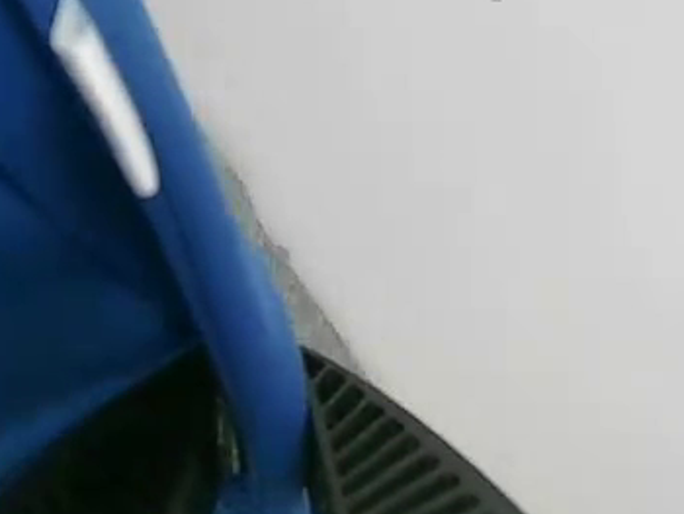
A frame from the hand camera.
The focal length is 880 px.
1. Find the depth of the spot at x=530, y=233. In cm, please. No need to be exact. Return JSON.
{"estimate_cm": 41}
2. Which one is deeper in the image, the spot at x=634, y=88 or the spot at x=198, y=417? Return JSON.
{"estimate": "spot at x=634, y=88"}
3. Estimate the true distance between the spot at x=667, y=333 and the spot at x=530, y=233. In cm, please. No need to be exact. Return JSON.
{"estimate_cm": 8}
